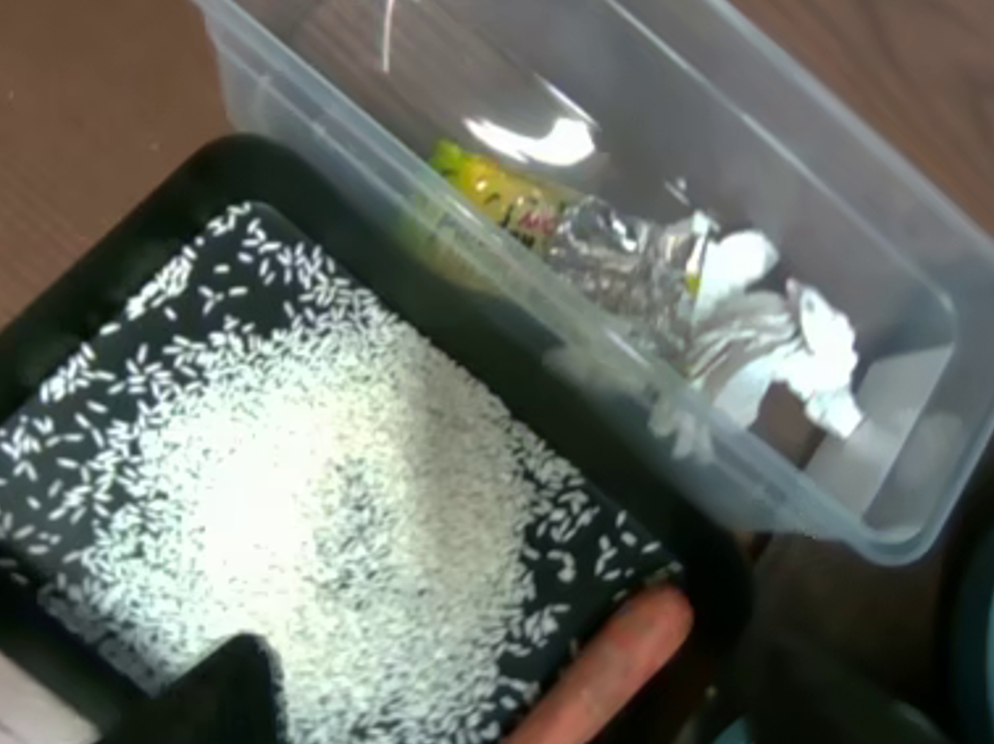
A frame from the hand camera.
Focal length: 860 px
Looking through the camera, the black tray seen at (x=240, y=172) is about 33cm away.
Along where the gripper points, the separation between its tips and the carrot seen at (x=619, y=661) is 17cm.
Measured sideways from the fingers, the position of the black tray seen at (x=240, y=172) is 10cm left.
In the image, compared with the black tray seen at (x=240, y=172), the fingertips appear lower.
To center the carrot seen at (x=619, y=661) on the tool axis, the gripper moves 4cm right and 17cm down.
